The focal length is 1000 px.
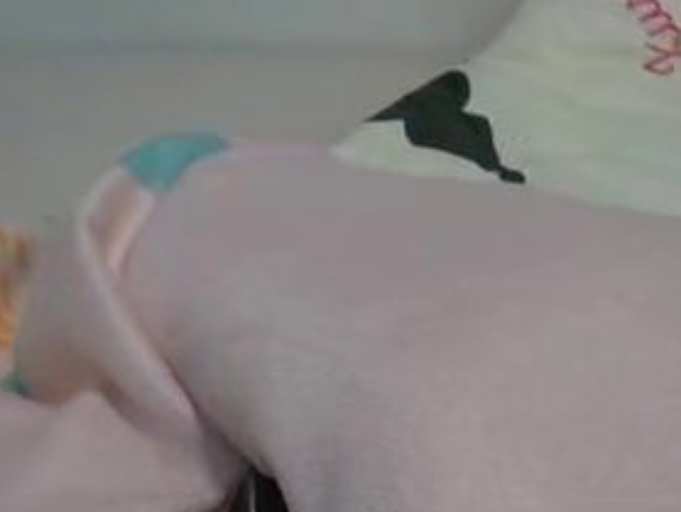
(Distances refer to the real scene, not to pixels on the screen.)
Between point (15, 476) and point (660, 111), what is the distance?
712mm

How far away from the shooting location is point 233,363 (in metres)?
0.103

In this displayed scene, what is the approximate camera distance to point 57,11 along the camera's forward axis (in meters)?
0.919

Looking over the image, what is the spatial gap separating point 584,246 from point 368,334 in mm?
29

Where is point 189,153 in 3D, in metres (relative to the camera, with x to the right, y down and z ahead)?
(-0.023, -0.016, 0.149)

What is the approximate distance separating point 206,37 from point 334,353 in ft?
2.859

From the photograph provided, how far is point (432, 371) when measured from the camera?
0.090 metres

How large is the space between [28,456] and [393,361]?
0.047 m

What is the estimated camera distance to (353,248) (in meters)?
0.119

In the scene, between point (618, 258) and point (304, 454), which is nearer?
point (304, 454)

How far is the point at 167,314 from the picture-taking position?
0.385ft

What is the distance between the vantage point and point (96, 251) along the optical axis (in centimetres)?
12.9

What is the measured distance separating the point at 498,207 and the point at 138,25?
85.6cm

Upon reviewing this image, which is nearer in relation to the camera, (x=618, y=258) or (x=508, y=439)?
(x=508, y=439)

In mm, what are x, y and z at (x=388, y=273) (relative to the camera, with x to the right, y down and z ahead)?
(5, 2, 111)

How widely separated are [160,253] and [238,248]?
1.1cm

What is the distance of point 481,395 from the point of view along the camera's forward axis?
8.6 cm

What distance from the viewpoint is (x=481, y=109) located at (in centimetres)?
73.6

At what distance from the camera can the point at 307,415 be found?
0.090 metres

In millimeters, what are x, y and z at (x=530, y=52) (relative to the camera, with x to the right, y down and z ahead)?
(145, -158, 796)
